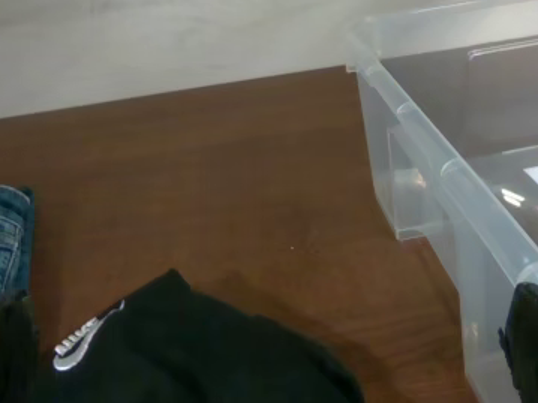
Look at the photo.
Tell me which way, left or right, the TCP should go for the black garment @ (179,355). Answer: left
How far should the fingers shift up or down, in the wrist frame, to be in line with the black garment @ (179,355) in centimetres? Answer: 12.7 cm down
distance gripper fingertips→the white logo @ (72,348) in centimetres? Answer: around 18.2 cm
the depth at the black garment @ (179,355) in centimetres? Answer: around 23.7 cm
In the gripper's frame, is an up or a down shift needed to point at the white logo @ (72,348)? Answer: down
